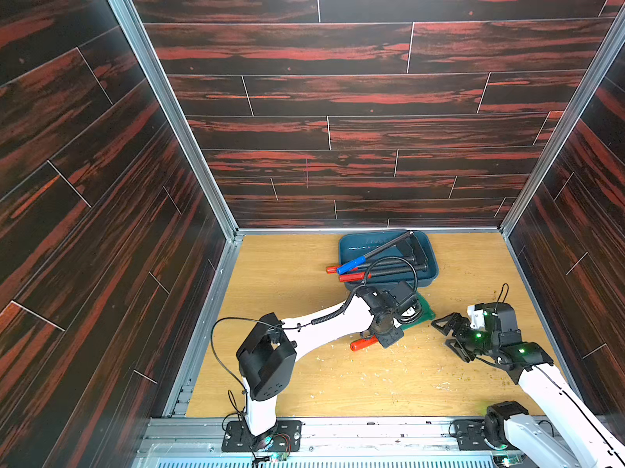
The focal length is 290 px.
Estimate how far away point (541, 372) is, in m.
0.534
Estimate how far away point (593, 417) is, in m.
0.460
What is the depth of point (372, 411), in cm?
79.6
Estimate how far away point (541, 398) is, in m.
0.517
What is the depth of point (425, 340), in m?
0.928
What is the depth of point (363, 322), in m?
0.582
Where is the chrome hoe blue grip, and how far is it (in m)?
(353, 264), 0.978 m
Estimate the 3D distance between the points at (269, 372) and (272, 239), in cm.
84.4
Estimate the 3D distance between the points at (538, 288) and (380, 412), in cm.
72.5
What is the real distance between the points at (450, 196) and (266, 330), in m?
0.913
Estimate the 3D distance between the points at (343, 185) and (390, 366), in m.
0.656
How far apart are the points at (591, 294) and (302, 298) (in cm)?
88.1
